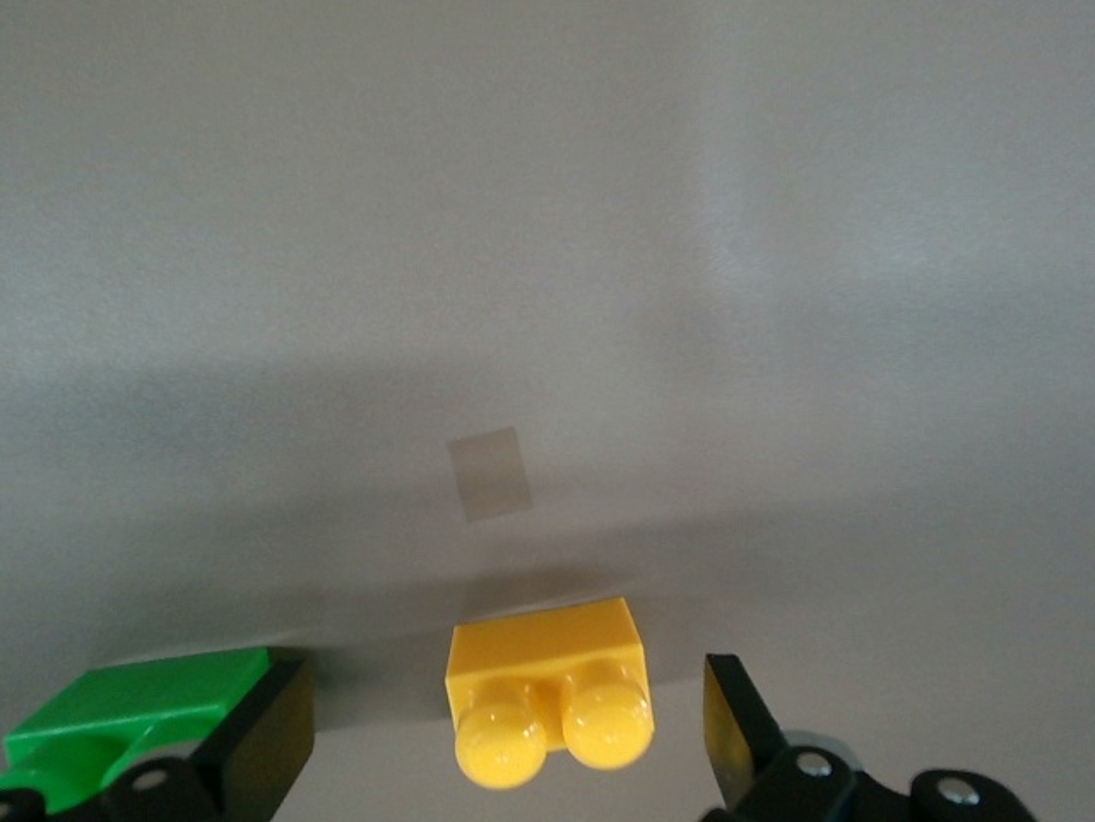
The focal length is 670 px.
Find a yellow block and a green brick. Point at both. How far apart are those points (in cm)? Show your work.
Yellow block: pixel (548, 689), depth ≈ 21.1 cm
Green brick: pixel (122, 728), depth ≈ 20.1 cm
Offset in the image plane ≈ 13.1 cm
Depth offset = 21.1 - 20.1 = 1.0 cm
Total distance = sqrt(offset in the image plane^2 + depth offset^2) = sqrt(13.1^2 + 1.0^2) = 13.1 cm
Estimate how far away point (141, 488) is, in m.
0.229
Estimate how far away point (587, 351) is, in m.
0.235
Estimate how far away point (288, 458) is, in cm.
23.2
